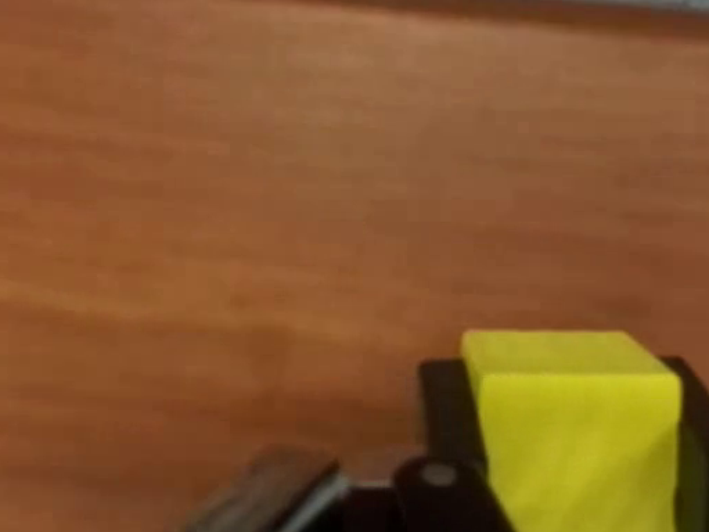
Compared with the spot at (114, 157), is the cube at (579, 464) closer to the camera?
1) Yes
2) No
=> 1
